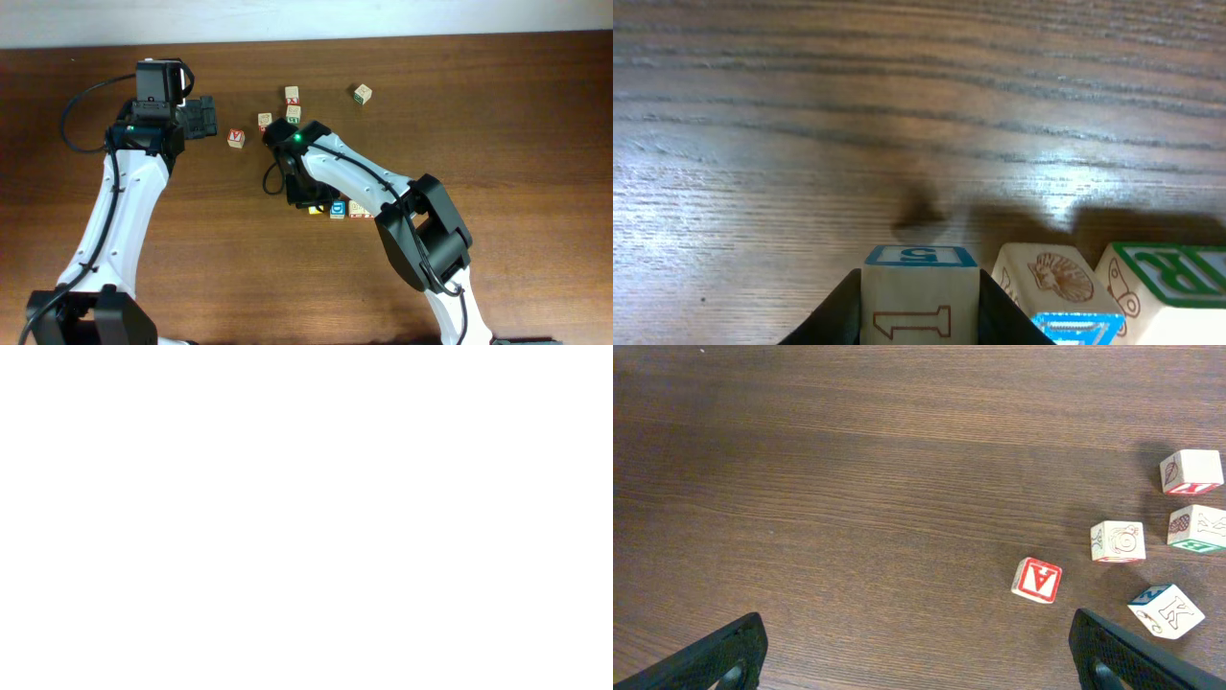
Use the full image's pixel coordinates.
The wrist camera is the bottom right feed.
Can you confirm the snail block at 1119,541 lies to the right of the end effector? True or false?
True
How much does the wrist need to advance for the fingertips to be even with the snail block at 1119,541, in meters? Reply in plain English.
To be level with the snail block at 1119,541, the gripper must still advance 0.154 m.
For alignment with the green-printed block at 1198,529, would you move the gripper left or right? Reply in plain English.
The green-printed block at 1198,529 is positioned to the gripper's right.
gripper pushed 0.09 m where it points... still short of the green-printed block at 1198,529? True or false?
True
